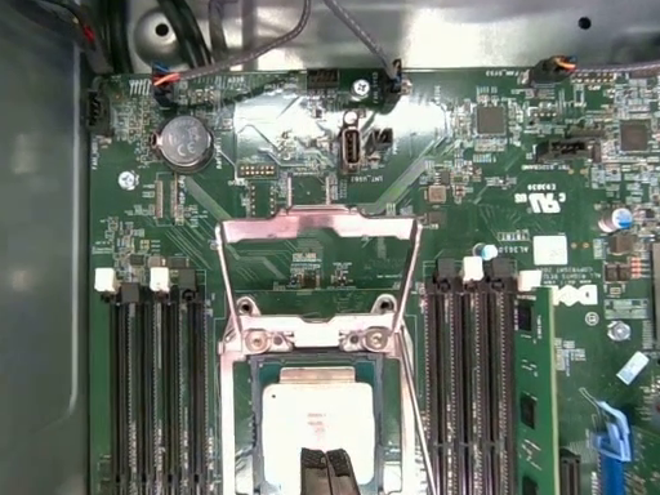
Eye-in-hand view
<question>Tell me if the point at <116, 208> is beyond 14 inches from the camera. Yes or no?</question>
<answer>No.</answer>
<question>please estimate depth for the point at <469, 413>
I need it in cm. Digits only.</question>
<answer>20.1</answer>
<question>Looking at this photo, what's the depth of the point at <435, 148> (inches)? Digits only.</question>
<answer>8.2</answer>
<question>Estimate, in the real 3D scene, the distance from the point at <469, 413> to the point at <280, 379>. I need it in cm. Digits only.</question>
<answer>7.5</answer>
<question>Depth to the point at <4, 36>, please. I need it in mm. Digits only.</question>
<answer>148</answer>
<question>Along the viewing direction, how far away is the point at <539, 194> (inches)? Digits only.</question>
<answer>8.3</answer>
